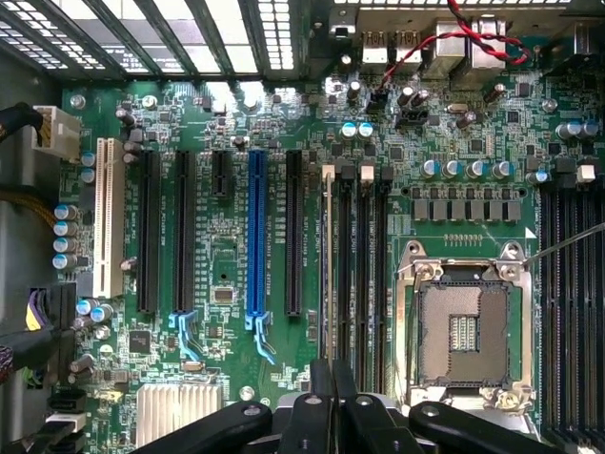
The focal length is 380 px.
[request] Kindly provide the distance between the open CPU socket near (463, 322) and the white end clips near (328, 171). I need it in centimeters.
[reply] 11.3 centimeters
[request] How far away does the open CPU socket near (463, 322) sit from the point where this was shot? I need it in centimeters.
[reply] 20.8 centimeters
[request] what depth is the white end clips near (328, 171) at
I need it in centimeters.
[reply] 19.6 centimeters
[request] The spot at pixel (75, 386) — depth? I need it in centimeters.
[reply] 21.0 centimeters
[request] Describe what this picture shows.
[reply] A black gripper reaches over a green computer motherboard with expansion slots, memory slots and a CPU socket, inside a metal case.
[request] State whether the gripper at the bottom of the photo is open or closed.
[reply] The gripper looks closed, with its two fingers nearly touching.
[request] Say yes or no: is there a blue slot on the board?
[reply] Yes, there is a long blue slot on the board.
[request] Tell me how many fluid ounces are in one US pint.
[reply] 16 US fluid ounces
